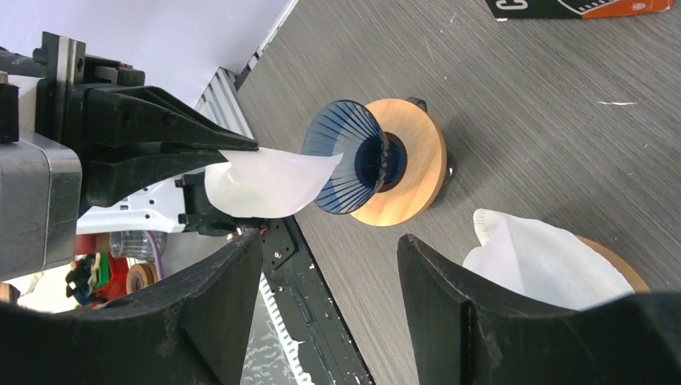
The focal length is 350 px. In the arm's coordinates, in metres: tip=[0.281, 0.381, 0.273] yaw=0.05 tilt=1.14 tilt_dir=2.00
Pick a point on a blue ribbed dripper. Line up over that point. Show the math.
Blue ribbed dripper: pixel (341, 132)
Where the gripper would land: (490, 240)
Offset right in the image: about -0.087 m
Offset up in the image: about 0.096 m
Image right, in the arm's axes = (cos(yaw), sin(yaw)) = (cos(0.05), sin(0.05)) = (0.999, 0.050)
Image up, in the arm's axes = (-sin(yaw), cos(yaw)) = (-0.050, 0.999)
Move = offset right * image right + offset up * image up = -0.087 * (0.999, 0.050) + 0.096 * (-0.050, 0.999) = (-0.092, 0.092) m
Goal = tip + move = (0.281, 0.381) + (-0.092, 0.092) = (0.189, 0.473) m
Distance to move = sqrt((-0.092)^2 + 0.092^2) = 0.130 m
Lined up before moving (within 0.02 m)? 0.130 >= 0.02, so no
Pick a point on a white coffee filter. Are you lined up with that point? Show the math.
White coffee filter: pixel (268, 184)
Where the gripper would land: (490, 240)
Offset right in the image: about -0.088 m
Offset up in the image: about 0.038 m
Image right, in the arm's axes = (cos(yaw), sin(yaw)) = (cos(0.05), sin(0.05)) = (0.999, 0.050)
Image up, in the arm's axes = (-sin(yaw), cos(yaw)) = (-0.050, 0.999)
Move = offset right * image right + offset up * image up = -0.088 * (0.999, 0.050) + 0.038 * (-0.050, 0.999) = (-0.090, 0.034) m
Goal = tip + move = (0.281, 0.381) + (-0.090, 0.034) = (0.191, 0.415) m
Distance to move = sqrt((-0.090)^2 + 0.034^2) = 0.096 m
Lined up (within 0.02 m)? 0.096 >= 0.02, so no
